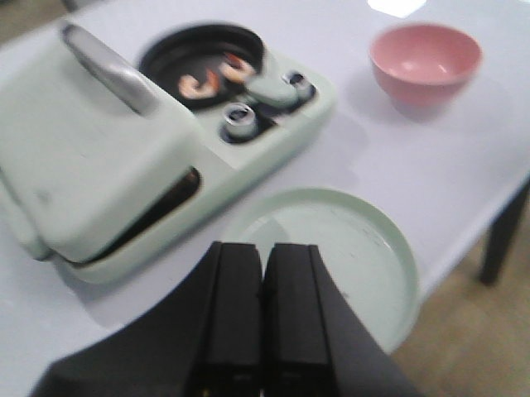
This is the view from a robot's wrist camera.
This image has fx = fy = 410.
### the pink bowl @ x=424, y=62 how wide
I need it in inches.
5.2 inches

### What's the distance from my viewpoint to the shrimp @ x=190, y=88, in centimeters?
50.9 centimeters

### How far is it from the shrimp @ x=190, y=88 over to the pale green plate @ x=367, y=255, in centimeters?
29.3 centimeters

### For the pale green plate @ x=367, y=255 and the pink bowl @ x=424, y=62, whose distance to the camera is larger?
The pink bowl

